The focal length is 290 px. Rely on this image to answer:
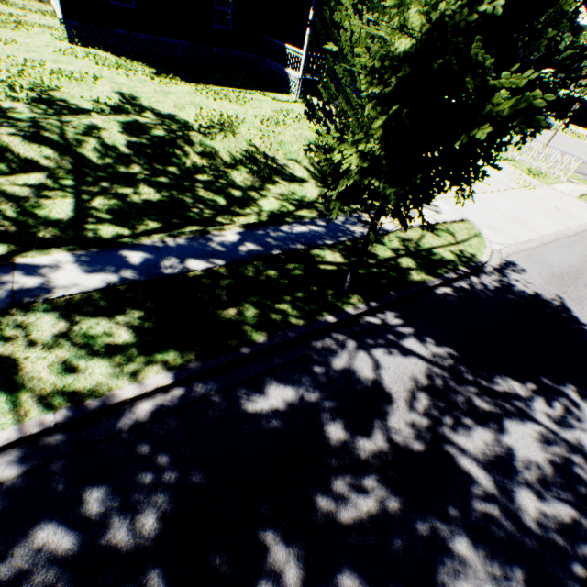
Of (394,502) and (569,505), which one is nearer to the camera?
(394,502)

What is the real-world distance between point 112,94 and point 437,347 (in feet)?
42.1

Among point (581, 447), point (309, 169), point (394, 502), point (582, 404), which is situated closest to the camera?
point (394, 502)

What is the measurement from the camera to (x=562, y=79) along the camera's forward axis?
12.4ft

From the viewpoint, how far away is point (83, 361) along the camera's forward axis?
157 inches

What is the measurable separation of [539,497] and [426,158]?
4830mm

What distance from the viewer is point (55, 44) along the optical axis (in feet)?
44.5

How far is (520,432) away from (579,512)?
41.9 inches

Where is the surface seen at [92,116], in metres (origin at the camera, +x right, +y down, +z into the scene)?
(-5.98, -5.24, 8.72)

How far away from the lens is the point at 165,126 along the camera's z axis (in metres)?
9.44

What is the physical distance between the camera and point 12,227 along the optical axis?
5.63m

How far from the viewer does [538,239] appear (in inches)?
415

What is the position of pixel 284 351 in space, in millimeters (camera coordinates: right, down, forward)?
(-146, 977, 4926)

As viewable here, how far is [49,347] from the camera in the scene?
4.04 m

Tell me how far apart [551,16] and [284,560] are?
5736 mm

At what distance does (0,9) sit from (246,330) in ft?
79.8

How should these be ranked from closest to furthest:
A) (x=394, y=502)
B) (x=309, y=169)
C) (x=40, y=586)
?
(x=40, y=586) < (x=394, y=502) < (x=309, y=169)

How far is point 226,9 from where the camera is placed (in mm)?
16109

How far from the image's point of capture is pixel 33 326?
4.21 meters

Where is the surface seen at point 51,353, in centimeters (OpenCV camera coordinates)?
(-328, 82, 398)

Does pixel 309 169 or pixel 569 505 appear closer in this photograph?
pixel 569 505

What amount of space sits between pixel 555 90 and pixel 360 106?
7.47ft

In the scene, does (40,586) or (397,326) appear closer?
(40,586)
